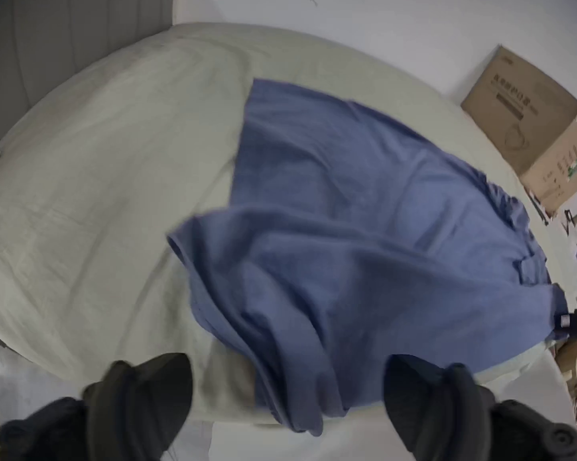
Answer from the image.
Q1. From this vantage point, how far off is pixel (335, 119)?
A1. It's 0.273 m away.

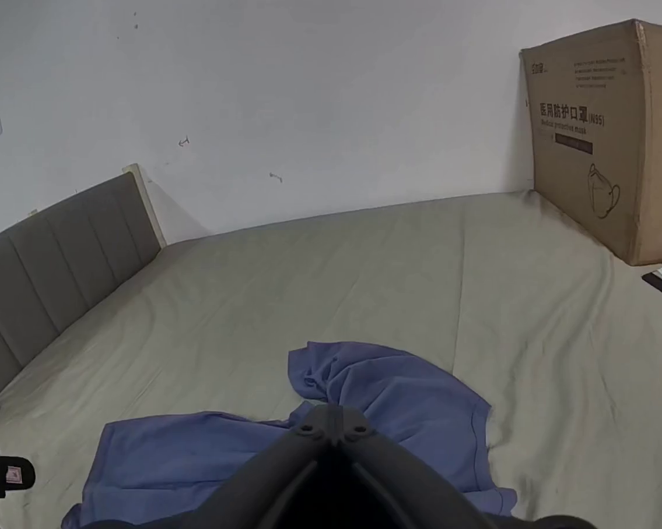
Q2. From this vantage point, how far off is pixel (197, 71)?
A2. It's 1.027 m away.

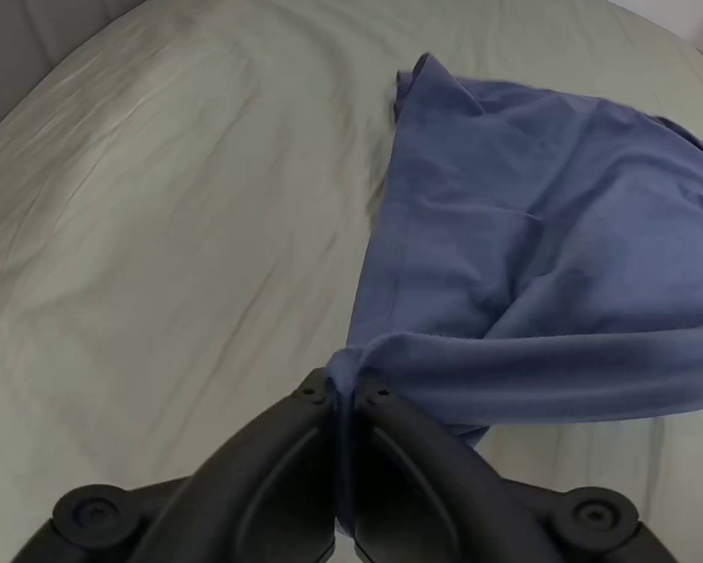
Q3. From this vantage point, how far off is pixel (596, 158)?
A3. It's 0.226 m away.

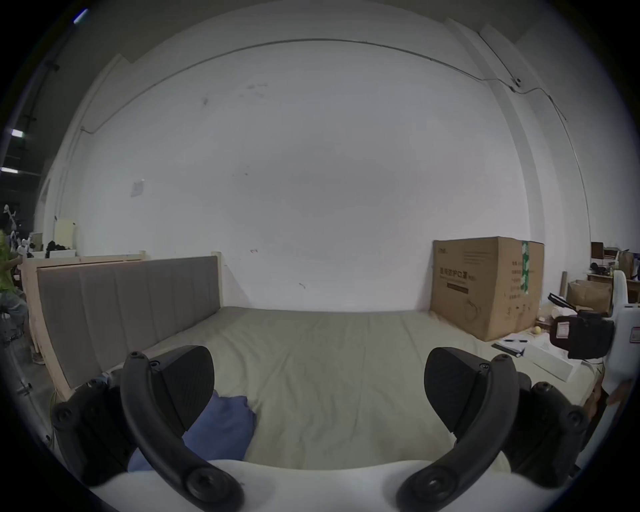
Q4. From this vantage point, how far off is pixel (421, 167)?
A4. It's 1.177 m away.

